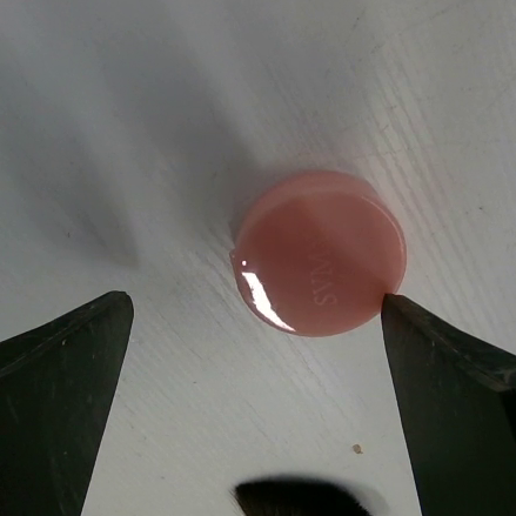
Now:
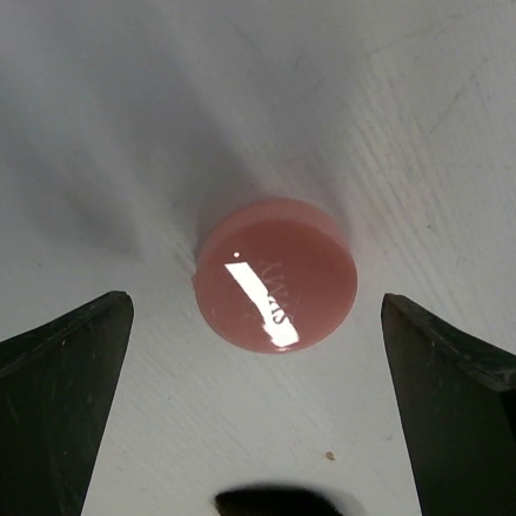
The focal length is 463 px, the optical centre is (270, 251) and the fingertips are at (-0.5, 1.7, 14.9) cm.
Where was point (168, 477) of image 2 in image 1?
[188, 466]
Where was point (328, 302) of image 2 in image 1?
[377, 281]
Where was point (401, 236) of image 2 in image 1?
[450, 217]
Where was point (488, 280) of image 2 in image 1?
out of view
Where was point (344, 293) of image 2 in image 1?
[395, 271]
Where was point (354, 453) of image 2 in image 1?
[382, 446]
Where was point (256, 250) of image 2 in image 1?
[297, 227]
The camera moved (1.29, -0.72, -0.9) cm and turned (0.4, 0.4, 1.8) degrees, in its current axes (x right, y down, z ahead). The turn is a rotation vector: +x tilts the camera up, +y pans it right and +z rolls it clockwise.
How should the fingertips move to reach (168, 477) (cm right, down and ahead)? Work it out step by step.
Same point in image 1: (188, 466)
Lens distortion: small
Corrected for the turn = (188, 466) rotated by (-0.4, -0.4, -1.8) degrees = (191, 473)
Disparity in x = 191 - 168 = 23 px
Pixels from centre = 191 - 270 = -79 px
Depth = (focal length * move right - pixels from centre * move ahead) / disparity = (463 * 1.29 - (-79) * (-0.9)) / 23 = (597.27 - 71.1) / 23 = 526.17 / 23 = 22.9 cm
Right of the camera = (x - centre x) * depth / focal length = (168 - 270) * 22.9 / 463 = -5.0 cm
Down from the camera = (y - centre y) * depth / focal length = (477 - 251) * 22.9 / 463 = 11.2 cm
From the fingertips = (right, down, depth) - fingertips = (-5.0, 11.2, 22.9) - (-0.5, 1.7, 14.9) = (-4.5, 9.5, 8.0) cm
Between the fingers? no
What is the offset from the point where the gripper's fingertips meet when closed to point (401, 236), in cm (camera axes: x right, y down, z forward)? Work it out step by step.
Same point in image 1: (450, 217)
Lens distortion: small
Corrected for the turn = (450, 217) rotated by (-0.4, -0.4, -1.8) degrees = (445, 215)
Disparity in x = 445 - 401 = 44 px
Pixels from centre = 445 - 270 = 175 px
Depth = (focal length * move right - pixels from centre * move ahead) / disparity = (463 * 1.29 - 175 * (-0.9)) / 44 = (597.27 - (-157.5)) / 44 = 754.77 / 44 = 17.2 cm
Right of the camera = (x - centre x) * depth / focal length = (401 - 270) * 17.2 / 463 = 4.9 cm
Down from the camera = (y - centre y) * depth / focal length = (236 - 251) * 17.2 / 463 = -0.6 cm
From the fingertips = (right, down, depth) - fingertips = (4.9, -0.6, 17.2) - (-0.5, 1.7, 14.9) = (5.4, -2.3, 2.3) cm
Between the fingers? no
